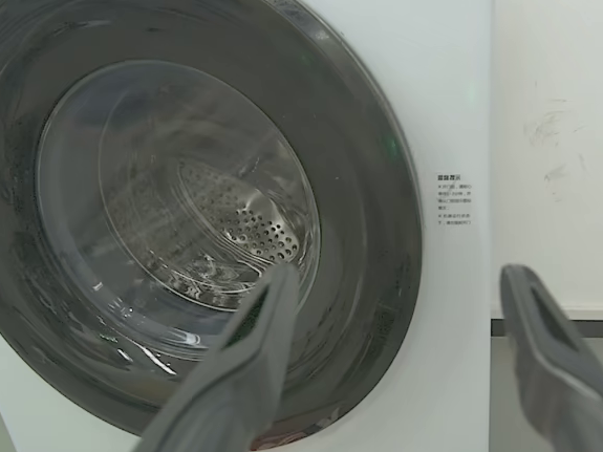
**How far into the scene is the white washing machine at (435,87), counting from the camera? (in centimetres)**
41.7

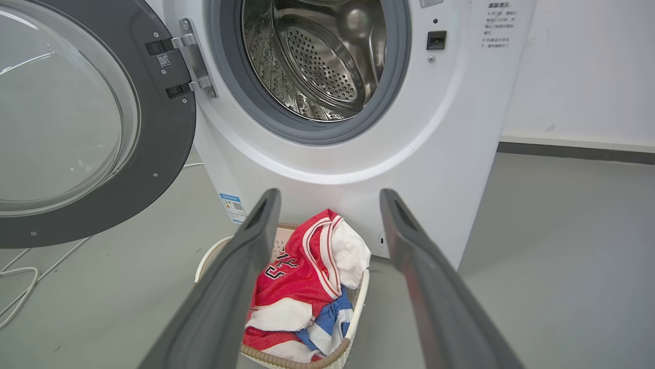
**How far into the scene is the steel drum at (318,57), counting from the camera? (in centimetres)**
76.4

